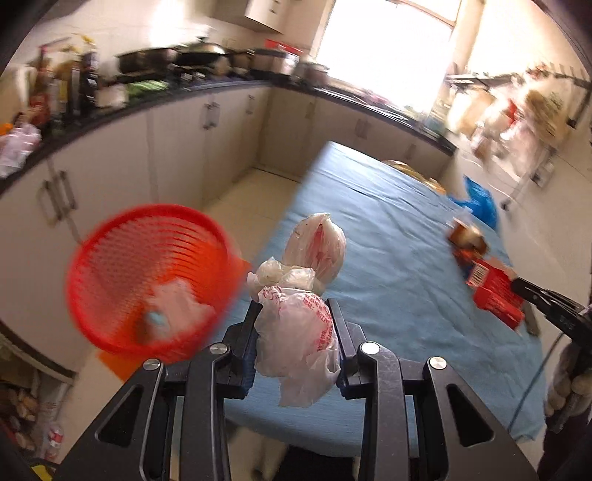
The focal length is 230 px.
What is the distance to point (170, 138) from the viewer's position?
72.6 cm

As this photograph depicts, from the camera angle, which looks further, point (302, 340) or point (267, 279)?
point (267, 279)

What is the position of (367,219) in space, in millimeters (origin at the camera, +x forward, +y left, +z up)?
(374, -126, 44)

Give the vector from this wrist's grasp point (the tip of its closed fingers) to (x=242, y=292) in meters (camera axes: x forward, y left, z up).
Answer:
(0.087, 0.051, -0.011)

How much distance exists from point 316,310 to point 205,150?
3.786 ft

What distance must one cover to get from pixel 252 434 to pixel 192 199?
1.18 meters

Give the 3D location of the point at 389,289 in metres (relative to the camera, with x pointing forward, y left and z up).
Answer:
(0.272, -0.122, -0.056)

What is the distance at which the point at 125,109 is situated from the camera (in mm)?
444

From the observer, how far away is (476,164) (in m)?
0.98

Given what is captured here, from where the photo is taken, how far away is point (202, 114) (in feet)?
2.78

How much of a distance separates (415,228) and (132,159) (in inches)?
33.52

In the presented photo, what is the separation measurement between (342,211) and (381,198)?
0.470 ft

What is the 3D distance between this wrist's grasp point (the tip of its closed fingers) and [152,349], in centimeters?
12.8

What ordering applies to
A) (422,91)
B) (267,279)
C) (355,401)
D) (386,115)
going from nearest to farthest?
(267,279) < (355,401) < (386,115) < (422,91)

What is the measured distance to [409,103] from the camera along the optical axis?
1.60 m

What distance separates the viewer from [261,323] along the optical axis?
88 millimetres

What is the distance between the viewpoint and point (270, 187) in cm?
169.1

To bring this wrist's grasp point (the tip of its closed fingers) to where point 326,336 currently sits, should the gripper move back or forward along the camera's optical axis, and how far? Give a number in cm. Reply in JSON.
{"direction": "back", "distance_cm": 4.8}

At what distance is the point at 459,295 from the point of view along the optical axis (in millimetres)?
304

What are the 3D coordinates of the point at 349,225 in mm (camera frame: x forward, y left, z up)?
(347, -87, 32)

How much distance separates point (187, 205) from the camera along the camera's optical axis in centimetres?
108.5

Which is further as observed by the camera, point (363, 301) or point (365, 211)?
point (365, 211)

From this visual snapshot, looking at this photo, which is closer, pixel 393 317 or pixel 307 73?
pixel 393 317

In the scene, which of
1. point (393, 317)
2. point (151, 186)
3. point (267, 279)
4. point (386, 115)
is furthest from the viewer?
point (386, 115)

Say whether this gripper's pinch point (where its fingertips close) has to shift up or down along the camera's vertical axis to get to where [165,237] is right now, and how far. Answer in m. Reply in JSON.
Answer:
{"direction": "up", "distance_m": 0.047}

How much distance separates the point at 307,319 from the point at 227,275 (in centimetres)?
15.6

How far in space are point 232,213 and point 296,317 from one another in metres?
1.38
